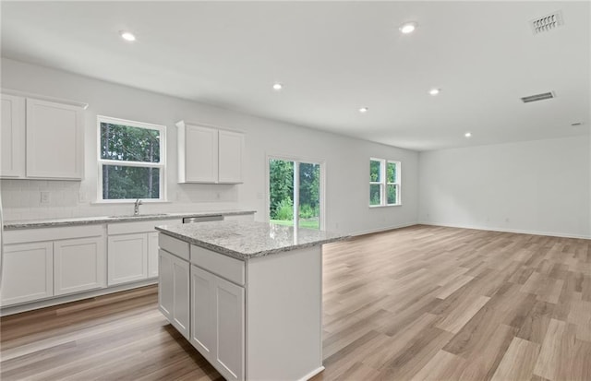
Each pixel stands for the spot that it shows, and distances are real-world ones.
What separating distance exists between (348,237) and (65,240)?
2.97 meters

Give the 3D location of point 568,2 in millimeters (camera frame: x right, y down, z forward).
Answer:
(2004, -1384, 2105)

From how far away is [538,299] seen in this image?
3.17 meters

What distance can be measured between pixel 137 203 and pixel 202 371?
2648 millimetres

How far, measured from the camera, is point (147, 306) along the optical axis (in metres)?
3.01

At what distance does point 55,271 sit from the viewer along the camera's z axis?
2.97 meters

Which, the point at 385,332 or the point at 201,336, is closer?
the point at 201,336

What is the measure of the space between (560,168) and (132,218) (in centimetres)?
962

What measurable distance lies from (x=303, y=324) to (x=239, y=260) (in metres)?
0.64

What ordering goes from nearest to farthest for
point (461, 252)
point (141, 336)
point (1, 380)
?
point (1, 380) → point (141, 336) → point (461, 252)

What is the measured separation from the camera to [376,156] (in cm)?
822

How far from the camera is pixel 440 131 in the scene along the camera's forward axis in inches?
261

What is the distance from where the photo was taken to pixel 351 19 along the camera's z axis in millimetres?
2326

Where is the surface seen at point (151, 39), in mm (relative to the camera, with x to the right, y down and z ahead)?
(-1328, -1400, 2650)

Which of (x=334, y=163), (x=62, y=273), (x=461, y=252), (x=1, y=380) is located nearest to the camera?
(x=1, y=380)

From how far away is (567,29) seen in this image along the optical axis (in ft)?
8.04

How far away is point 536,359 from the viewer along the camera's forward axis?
207cm

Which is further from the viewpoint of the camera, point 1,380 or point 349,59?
point 349,59

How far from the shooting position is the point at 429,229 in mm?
8633

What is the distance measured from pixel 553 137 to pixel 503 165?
1.26 meters

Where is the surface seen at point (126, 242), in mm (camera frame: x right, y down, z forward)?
(-2019, 616, 3416)

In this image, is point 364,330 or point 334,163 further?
point 334,163

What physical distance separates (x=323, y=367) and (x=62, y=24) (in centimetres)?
345
